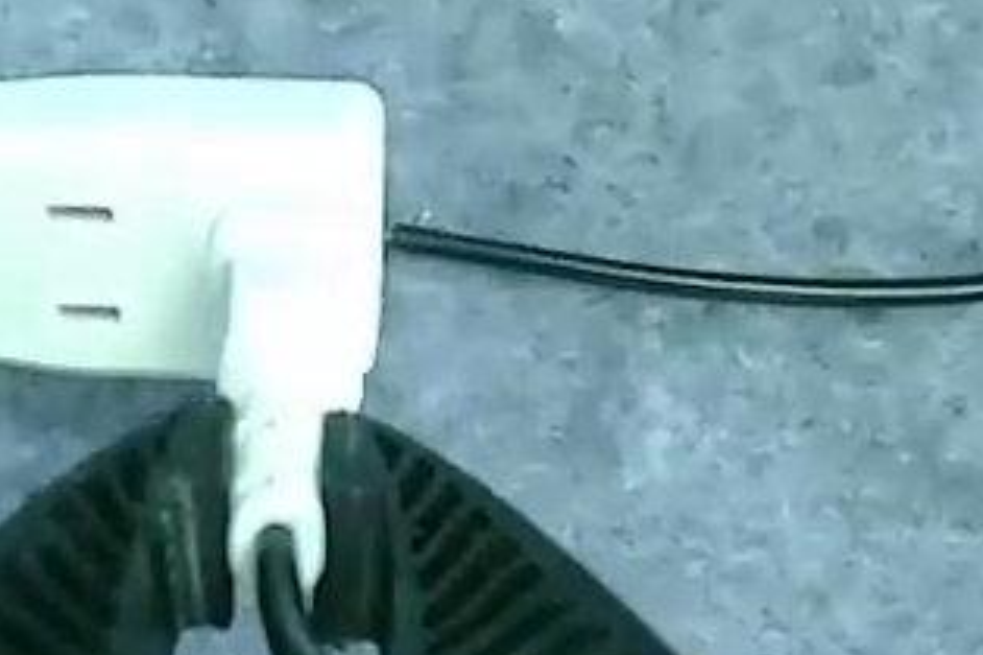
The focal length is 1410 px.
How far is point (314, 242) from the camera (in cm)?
14.0
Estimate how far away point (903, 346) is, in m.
0.171
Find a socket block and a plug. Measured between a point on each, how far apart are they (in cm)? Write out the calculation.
Socket block: at (123, 214), depth ~ 14.4 cm
Plug: at (289, 340), depth ~ 13.2 cm
Offset in the image plane ~ 2.1 cm
Depth offset = 14.4 - 13.2 = 1.2 cm
Straight-line distance = sqrt(offset in the image plane**2 + depth offset**2) = sqrt(2.1**2 + 1.2**2) = 2.4 cm
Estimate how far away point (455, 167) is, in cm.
16.4
